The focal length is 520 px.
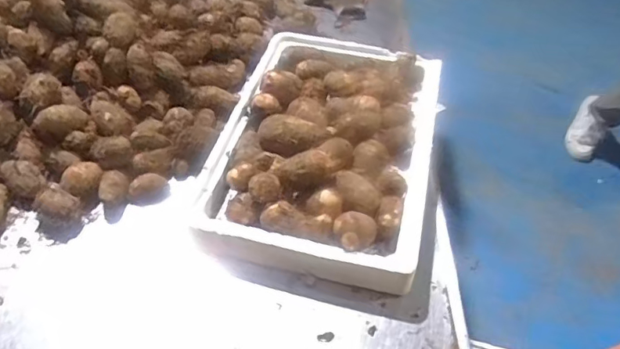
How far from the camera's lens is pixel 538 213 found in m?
1.76

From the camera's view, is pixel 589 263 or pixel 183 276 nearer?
pixel 183 276

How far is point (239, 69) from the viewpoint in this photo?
0.88 metres

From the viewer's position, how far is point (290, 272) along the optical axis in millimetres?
637

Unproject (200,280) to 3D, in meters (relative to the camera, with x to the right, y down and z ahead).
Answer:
(-0.131, 0.126, 0.618)

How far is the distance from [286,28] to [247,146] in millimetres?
323

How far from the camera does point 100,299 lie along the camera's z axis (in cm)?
61.3

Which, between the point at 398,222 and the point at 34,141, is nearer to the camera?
the point at 398,222

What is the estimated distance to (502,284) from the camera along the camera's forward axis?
1.53 m

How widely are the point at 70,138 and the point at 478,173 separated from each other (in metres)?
1.41

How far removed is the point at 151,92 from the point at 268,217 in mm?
302

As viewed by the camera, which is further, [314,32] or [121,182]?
[314,32]

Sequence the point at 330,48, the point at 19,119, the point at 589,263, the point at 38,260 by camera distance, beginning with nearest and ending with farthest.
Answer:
the point at 38,260, the point at 19,119, the point at 330,48, the point at 589,263

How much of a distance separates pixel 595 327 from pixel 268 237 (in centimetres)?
117.3

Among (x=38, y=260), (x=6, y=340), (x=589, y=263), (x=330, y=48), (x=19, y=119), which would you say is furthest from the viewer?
(x=589, y=263)

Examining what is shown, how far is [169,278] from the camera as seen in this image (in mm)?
620

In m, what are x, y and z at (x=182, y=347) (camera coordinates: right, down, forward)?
(-0.142, 0.192, 0.578)

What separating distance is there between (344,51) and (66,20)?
43.2 centimetres

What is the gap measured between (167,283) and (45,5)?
441 mm

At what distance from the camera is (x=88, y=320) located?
1.949ft

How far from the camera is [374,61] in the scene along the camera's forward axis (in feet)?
2.76

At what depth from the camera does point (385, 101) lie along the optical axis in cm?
77.6

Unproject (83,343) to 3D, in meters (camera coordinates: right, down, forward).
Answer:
(-0.250, 0.187, 0.575)
